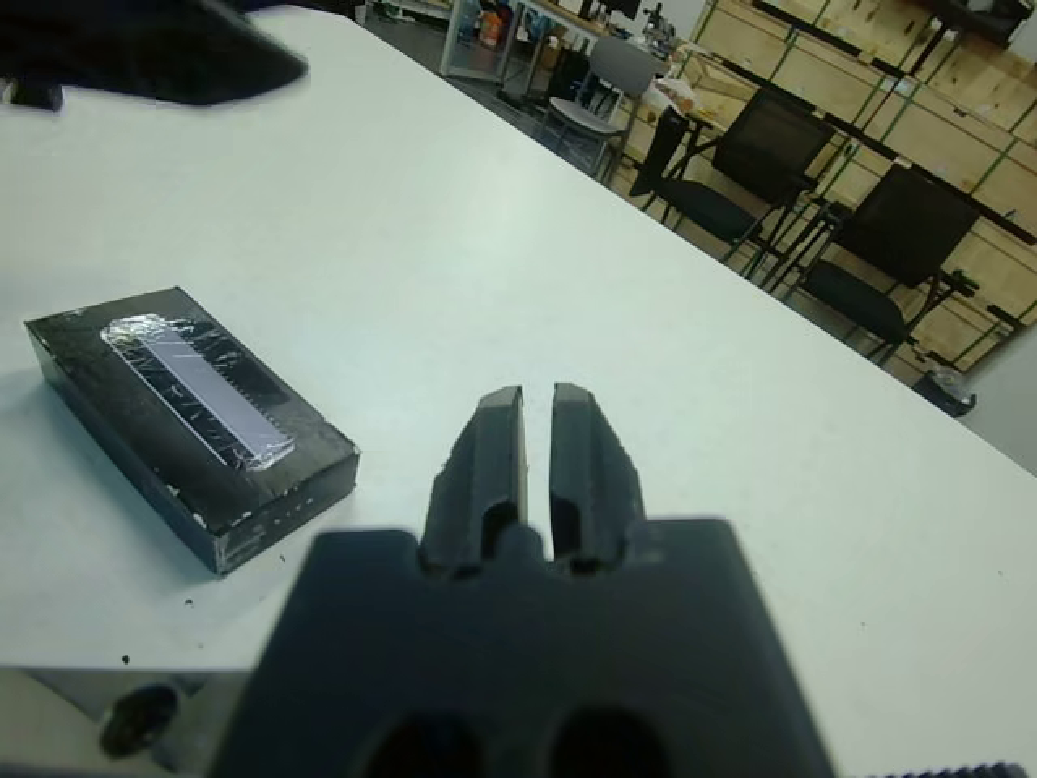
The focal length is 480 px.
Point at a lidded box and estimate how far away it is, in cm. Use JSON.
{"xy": [196, 425], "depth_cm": 16.7}
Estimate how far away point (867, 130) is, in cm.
227.5
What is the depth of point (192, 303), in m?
0.202
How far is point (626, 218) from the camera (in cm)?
56.8
